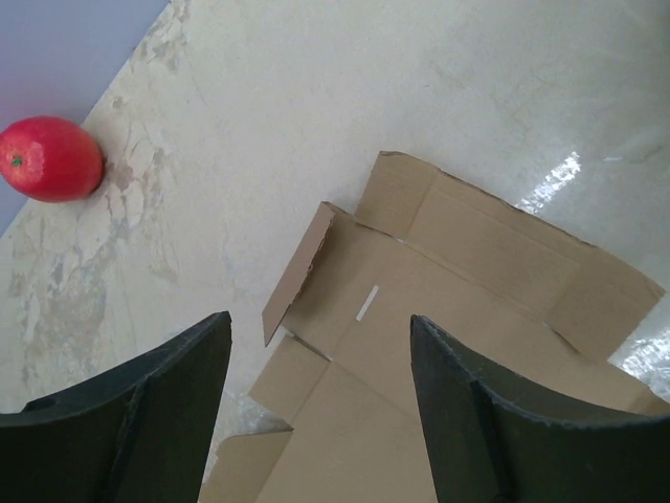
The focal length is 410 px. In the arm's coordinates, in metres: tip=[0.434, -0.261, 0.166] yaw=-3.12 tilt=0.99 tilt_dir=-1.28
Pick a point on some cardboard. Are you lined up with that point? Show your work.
Cardboard: at (540, 301)
Where the gripper would land if lowered straight down: (407, 308)
Gap right in the image ~ 0.085 m
Gap up in the image ~ 0.005 m
Image right, in the arm's axes = (cos(yaw), sin(yaw)) = (cos(-3.12), sin(-3.12)) = (-1.000, -0.022)
Image up, in the arm's axes = (-sin(yaw), cos(yaw)) = (0.022, -1.000)
Move = gap right * image right + gap up * image up = 0.085 * (-1.000, -0.022) + 0.005 * (0.022, -1.000) = (-0.085, -0.007) m
Goal = tip + move = (0.434, -0.261) + (-0.085, -0.007) = (0.349, -0.268) m
Length of the move = sqrt((-0.085)**2 + (-0.007)**2) = 0.085 m
Lined up (within 0.02 m)? 0.085 >= 0.02, so no
